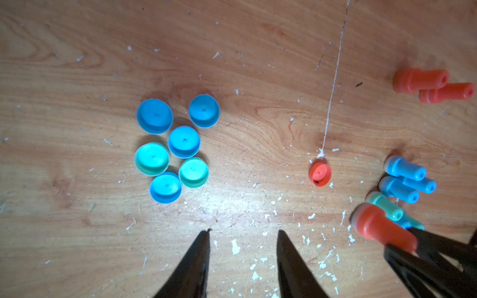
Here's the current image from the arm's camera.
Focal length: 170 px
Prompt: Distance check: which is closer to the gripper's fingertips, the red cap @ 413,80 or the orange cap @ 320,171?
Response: The orange cap

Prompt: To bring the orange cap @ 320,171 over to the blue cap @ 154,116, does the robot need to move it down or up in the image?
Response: Up

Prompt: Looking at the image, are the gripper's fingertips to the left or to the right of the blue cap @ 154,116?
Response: Right

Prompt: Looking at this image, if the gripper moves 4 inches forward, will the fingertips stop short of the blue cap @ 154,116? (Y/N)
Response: N

